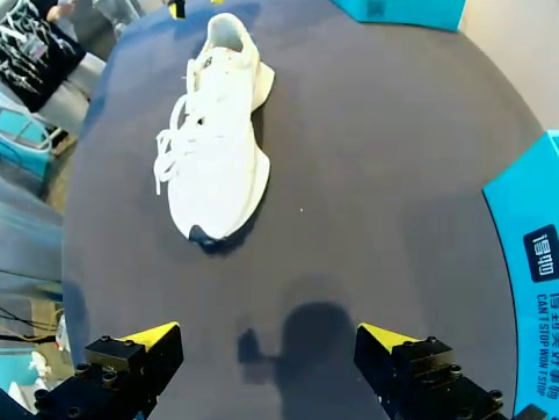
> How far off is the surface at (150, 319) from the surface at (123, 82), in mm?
~508 mm
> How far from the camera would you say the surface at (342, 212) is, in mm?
~252 mm
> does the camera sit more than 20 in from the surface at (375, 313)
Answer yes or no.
No
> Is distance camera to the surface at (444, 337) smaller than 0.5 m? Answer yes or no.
Yes
